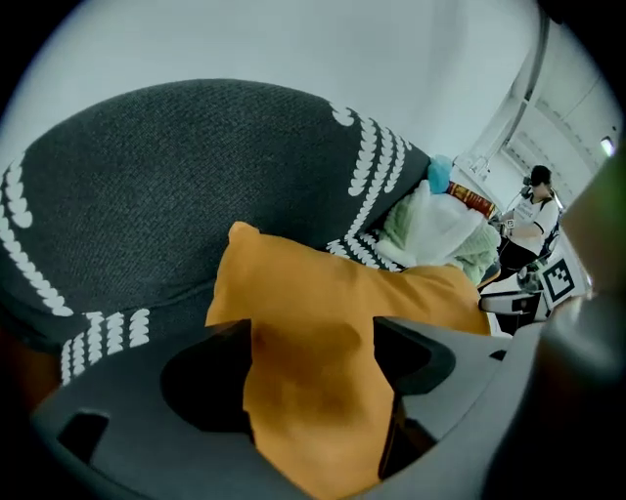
(1) Out of the spot at [277, 141] and the spot at [287, 236], which is closer in?
Solution: spot at [277, 141]
(2) Out of the spot at [283, 169] and the spot at [443, 207], which is closer in?
Solution: spot at [283, 169]
(3) Out of the spot at [322, 240] and the spot at [200, 247], which is closer in?
Solution: spot at [200, 247]
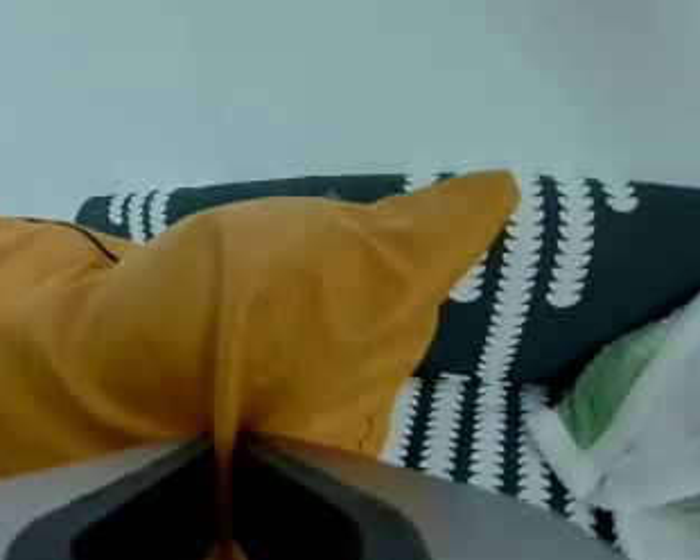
(4) Out of the spot at [46, 93] and the spot at [497, 14], which is closer in?
Solution: spot at [497, 14]
(5) Out of the spot at [443, 57] and the spot at [441, 335], which is closer in?
Solution: spot at [443, 57]
(6) Out of the spot at [357, 62] and the spot at [39, 184], which is closer in?
Solution: spot at [357, 62]
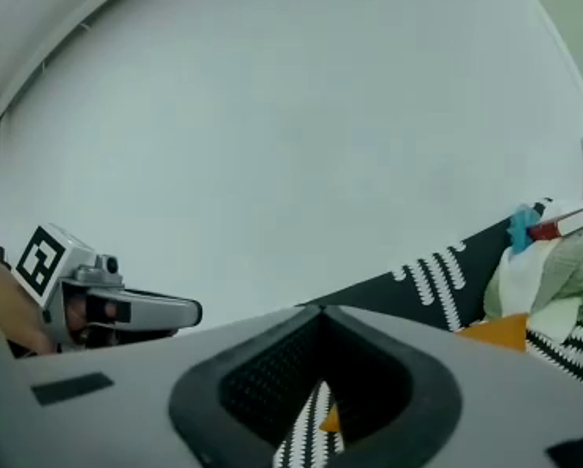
(7) Out of the spot at [302, 81] and the spot at [531, 307], which is closer in?
Solution: spot at [531, 307]
(8) Out of the spot at [214, 130] and the spot at [398, 111], which is closer in?
Solution: spot at [398, 111]
(9) Out of the spot at [108, 113] and the spot at [490, 220], which is closer in?
Solution: spot at [490, 220]
